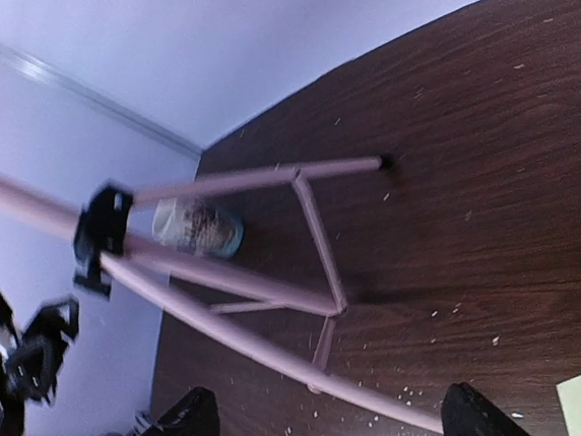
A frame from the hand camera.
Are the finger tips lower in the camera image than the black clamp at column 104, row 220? Yes.
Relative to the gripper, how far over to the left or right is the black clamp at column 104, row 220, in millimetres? Should be 135 mm to the left.
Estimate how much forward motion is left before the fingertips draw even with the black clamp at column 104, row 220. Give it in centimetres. 10 cm from the fingertips.
